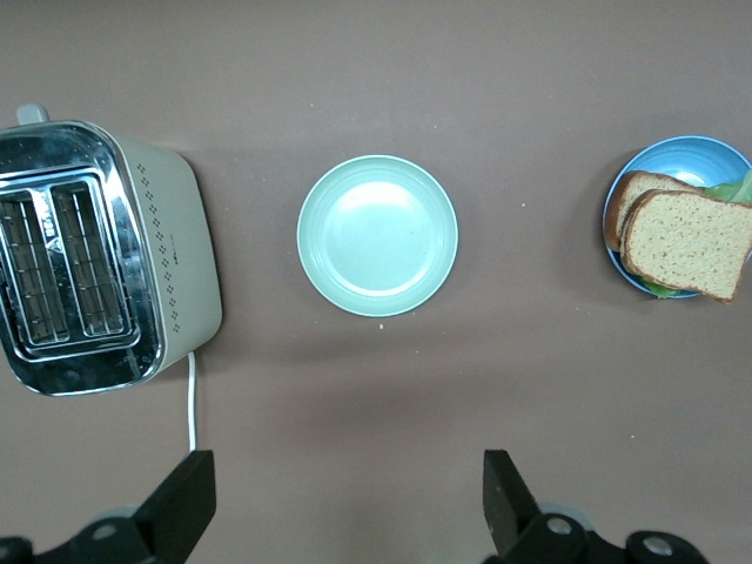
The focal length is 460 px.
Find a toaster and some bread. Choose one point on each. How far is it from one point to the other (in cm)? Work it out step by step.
Toaster: at (111, 284), depth ≈ 43.8 cm
Bread: at (685, 240), depth ≈ 51.8 cm
Difference across the image ≈ 61.4 cm
Depth difference = 51.8 - 43.8 = 8.0 cm
Total distance = sqrt(difference across the image^2 + depth difference^2) = sqrt(61.4^2 + 8.0^2) = 61.9 cm
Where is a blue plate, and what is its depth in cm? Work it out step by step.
Position in the image: (377, 223)
Opposite edges: (321, 179), (434, 292)
Size in pixels = sqrt((434 - 321)^2 + (292 - 179)^2) = 160 px
Actual size ≈ 19.8 cm
Depth = focal length * actual size / size in pixels = 460 * 19.8 / 160 = 56.9 cm
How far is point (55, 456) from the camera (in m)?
0.629
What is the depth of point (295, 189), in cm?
57.8
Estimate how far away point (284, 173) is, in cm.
57.5
